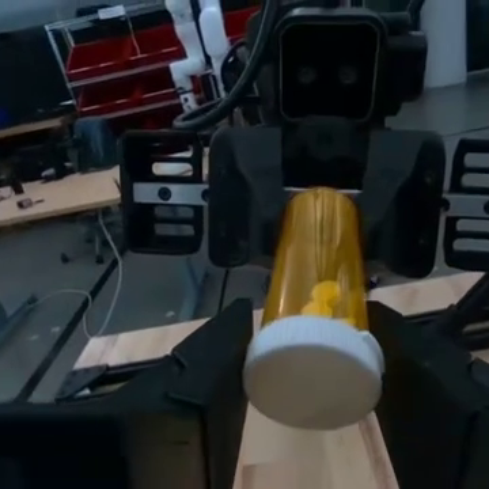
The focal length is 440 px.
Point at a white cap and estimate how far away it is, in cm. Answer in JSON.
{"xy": [315, 359], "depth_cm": 8.2}
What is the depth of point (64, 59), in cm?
434.5
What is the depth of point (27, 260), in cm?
373.2
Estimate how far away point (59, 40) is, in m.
4.359
